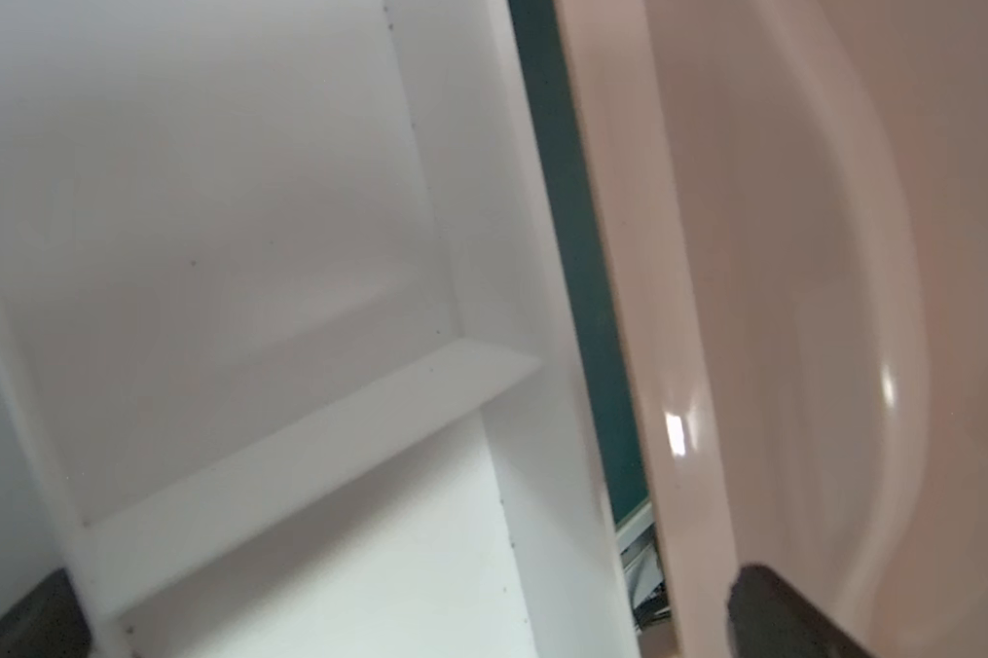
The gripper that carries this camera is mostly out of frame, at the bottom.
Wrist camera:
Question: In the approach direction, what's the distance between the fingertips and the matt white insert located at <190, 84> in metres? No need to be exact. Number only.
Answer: 0.04

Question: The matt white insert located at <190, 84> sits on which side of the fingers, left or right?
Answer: left

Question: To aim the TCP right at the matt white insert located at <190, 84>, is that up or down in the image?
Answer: up

